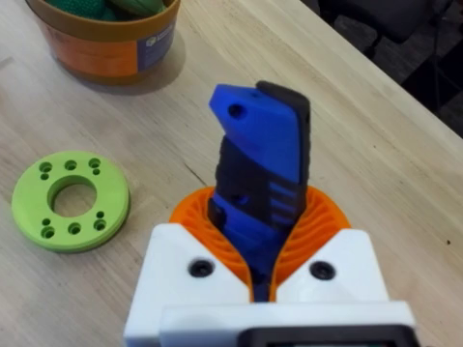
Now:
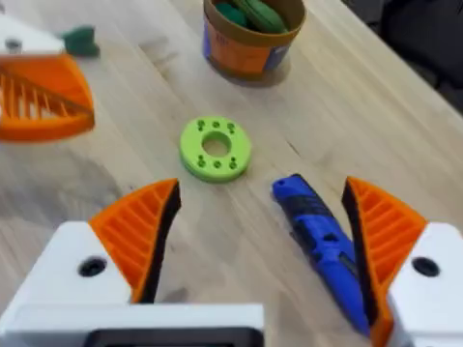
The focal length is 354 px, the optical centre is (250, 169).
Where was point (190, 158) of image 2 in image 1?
[29, 227]
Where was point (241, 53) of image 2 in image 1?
[94, 52]
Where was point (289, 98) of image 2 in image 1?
[184, 102]
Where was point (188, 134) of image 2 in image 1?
[23, 191]
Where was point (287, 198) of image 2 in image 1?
hidden
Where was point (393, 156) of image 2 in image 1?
[329, 161]
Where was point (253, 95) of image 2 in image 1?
[131, 105]
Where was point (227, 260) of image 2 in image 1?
out of view
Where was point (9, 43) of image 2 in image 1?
out of view
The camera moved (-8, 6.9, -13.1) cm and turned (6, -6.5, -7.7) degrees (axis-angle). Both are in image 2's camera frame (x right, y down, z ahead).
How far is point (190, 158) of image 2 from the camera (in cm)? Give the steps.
Same point in image 1: (29, 227)
Lens distortion: small
Corrected for the turn = (29, 227) rotated by (-6, 6.5, 7.7) degrees = (70, 234)
Shift in x = 70 - 190 = -120 px
Pixels from centre = 70 - 250 = -180 px
Depth = (focal length · move right - pixels from centre · move ahead) / shift = (354 · (-8) - (-180) · (-13.1)) / (-120) = (-2832 - 2358) / (-120) = -5190 / (-120) = 43.2 cm
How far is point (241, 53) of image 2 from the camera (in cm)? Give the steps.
Same point in image 1: (94, 52)
Lens distortion: small
Corrected for the turn = (94, 52) rotated by (-6, 6.5, 7.7) degrees = (157, 80)
Shift in x = 157 - 241 = -84 px
Pixels from centre = 157 - 250 = -93 px
Depth = (focal length · move right - pixels from centre · move ahead) / shift = (354 · (-8) - (-93) · (-13.1)) / (-84) = (-2832 - 1218.3) / (-84) = -4050.3 / (-84) = 48.2 cm
